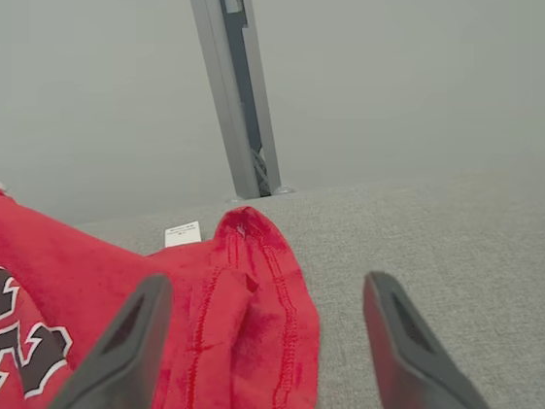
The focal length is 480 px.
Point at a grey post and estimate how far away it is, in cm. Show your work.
Location: (221, 21)
Edge pixels: (197, 30), (255, 17)
Size in pixels = sqrt((255 - 197)^2 + (30 - 17)^2) = 59 px
Real size ≈ 7.4 cm
Depth = focal length * real size / size in pixels = 480 * 7.4 / 59 = 60.2 cm
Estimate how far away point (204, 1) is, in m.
0.59
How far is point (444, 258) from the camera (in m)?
0.28
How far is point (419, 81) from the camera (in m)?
0.63
